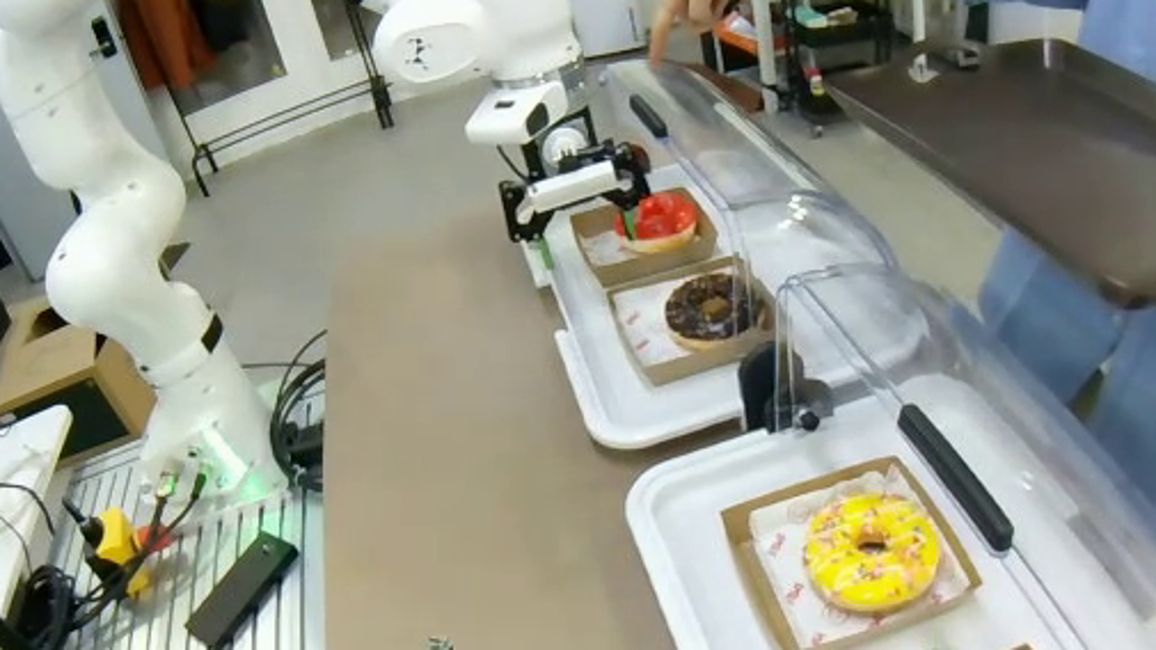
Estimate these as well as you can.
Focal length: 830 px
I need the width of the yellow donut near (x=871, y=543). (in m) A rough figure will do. Around 0.09 m.
